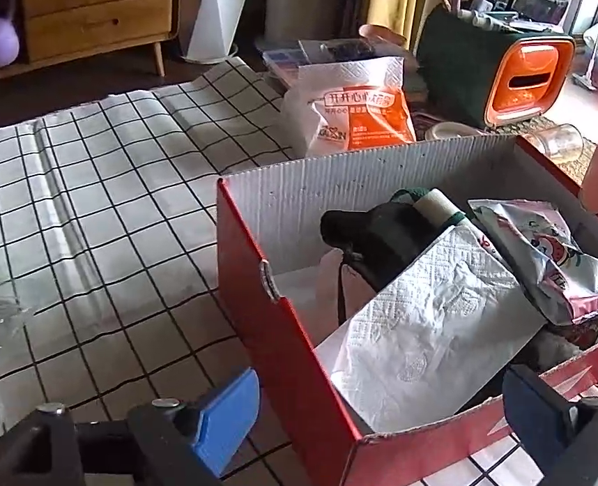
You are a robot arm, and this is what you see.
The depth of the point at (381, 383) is 280 mm.
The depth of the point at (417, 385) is 282 mm.
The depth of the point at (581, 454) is 72 mm.
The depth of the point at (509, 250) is 326 mm.
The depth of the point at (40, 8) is 1341 mm.
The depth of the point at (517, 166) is 445 mm.
